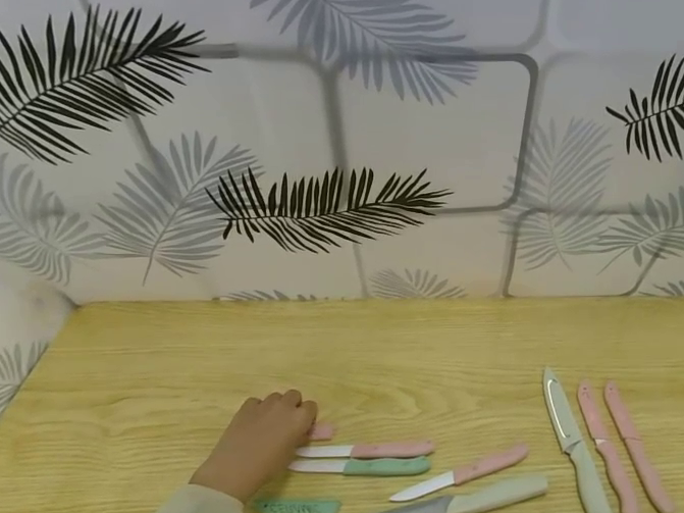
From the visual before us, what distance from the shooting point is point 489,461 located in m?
0.533

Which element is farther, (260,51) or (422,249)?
(422,249)

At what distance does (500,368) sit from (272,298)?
0.333 m

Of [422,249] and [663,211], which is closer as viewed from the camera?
[663,211]

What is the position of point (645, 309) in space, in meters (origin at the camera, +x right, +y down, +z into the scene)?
(0.426, 0.084, 0.678)

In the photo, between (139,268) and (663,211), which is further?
(139,268)

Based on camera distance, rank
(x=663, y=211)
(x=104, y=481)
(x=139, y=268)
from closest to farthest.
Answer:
1. (x=663, y=211)
2. (x=104, y=481)
3. (x=139, y=268)

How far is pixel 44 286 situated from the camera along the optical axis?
741 mm

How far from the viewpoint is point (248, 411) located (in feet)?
1.781

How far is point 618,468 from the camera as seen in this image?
0.509m

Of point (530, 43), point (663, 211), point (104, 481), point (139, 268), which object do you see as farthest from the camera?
point (139, 268)

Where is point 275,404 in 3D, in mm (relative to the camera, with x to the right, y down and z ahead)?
(-62, 162, 546)

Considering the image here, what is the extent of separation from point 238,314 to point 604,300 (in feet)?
1.681

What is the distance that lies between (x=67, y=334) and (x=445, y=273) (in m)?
0.494

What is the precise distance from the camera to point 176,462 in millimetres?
600

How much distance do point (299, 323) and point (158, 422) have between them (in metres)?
0.200

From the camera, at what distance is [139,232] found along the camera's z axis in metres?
0.661

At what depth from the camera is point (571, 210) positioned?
0.567 m

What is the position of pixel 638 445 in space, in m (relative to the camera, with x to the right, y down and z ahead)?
(0.319, 0.228, 0.523)

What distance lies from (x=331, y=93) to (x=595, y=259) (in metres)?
0.400

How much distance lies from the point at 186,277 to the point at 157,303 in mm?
93

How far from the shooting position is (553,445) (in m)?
0.536

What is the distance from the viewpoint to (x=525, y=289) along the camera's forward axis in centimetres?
69.8
